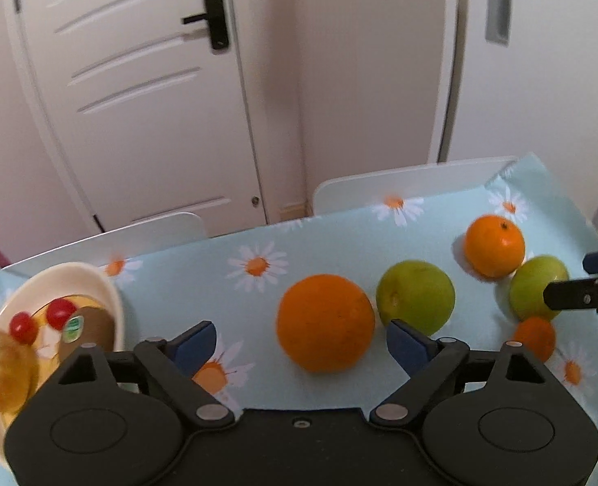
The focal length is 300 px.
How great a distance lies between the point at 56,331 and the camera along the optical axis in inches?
8.16

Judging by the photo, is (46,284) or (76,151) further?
(76,151)

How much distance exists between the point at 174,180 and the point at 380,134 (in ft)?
3.012

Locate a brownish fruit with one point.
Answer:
(3, 375)

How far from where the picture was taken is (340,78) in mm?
606

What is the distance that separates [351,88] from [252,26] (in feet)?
1.785

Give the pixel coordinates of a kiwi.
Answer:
[87, 332]

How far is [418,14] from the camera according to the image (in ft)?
0.913

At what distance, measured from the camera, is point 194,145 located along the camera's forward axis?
107.4 cm

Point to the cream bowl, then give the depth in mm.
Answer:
(98,289), 219 mm

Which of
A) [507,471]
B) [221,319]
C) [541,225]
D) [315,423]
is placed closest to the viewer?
[507,471]

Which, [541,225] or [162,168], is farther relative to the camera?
[162,168]

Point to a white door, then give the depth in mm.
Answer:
[143,96], 883 mm

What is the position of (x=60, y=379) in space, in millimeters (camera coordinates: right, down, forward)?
(-70, 39, 62)

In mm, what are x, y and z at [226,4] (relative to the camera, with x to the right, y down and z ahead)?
(-236, -775, 741)

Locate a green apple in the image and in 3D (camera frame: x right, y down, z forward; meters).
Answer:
(416, 297), at (0.071, 0.033, 0.173)

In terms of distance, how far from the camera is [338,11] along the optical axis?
0.489m

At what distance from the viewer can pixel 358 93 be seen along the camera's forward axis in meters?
0.535

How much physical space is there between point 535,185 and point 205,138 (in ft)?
3.483

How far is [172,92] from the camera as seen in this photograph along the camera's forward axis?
0.911m

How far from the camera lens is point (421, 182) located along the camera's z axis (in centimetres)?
29.7

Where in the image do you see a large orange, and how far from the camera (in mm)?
(325, 322), 164 mm

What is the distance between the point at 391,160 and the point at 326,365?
0.402m
